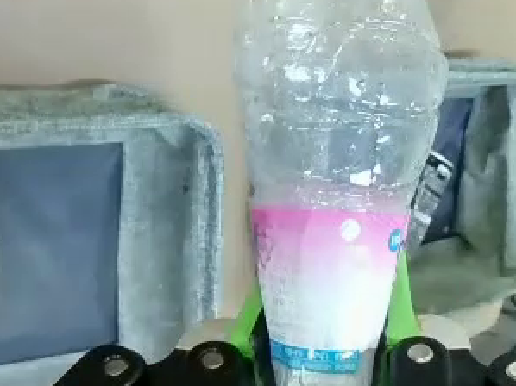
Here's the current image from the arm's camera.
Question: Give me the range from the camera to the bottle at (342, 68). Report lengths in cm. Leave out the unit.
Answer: 11.1

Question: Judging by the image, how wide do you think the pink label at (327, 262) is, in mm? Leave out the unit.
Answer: 25

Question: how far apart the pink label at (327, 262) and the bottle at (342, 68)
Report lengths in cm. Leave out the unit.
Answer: 3.5

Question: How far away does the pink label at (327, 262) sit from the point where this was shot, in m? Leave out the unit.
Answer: 0.110

